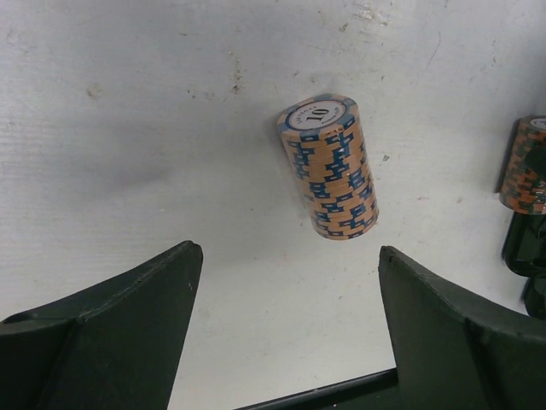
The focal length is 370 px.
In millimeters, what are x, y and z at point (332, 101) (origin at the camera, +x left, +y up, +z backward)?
(-30, 53, -186)

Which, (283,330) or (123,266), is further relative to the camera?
(283,330)

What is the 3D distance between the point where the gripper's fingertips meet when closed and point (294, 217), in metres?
0.083

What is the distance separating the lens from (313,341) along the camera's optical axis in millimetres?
298

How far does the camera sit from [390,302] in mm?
125

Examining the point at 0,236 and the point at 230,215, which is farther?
the point at 230,215

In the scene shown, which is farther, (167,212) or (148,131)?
(167,212)

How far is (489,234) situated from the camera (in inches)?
12.76

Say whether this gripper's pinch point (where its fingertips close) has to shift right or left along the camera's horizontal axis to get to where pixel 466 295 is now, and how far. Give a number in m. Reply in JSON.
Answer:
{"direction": "right", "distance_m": 0.041}

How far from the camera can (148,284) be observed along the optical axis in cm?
10.3

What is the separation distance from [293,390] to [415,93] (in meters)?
0.261

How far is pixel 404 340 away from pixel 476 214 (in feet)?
0.785

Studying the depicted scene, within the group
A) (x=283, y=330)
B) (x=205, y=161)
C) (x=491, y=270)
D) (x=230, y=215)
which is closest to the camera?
(x=205, y=161)

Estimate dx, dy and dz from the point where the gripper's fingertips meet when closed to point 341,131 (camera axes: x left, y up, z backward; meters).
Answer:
(-0.025, 0.052, -0.017)

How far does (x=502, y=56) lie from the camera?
9.13 inches

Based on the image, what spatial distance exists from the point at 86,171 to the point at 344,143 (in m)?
0.119

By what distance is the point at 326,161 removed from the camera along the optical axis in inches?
6.83

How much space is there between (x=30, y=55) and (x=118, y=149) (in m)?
0.047

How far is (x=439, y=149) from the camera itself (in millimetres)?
251

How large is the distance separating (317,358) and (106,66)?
10.44 inches

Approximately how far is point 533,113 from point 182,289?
28.9cm

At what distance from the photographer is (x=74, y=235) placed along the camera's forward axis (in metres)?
0.186

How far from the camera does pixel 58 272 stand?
192 mm

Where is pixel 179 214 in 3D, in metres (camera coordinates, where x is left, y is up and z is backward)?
(0.049, -0.005, -0.201)

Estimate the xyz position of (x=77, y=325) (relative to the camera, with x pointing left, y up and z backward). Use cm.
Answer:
(3.7, -2.3, -7.2)

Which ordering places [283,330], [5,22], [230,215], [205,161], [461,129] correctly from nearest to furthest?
[5,22] < [205,161] < [230,215] < [461,129] < [283,330]

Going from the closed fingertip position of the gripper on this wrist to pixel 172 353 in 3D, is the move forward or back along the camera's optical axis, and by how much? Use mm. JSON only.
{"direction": "back", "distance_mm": 28}
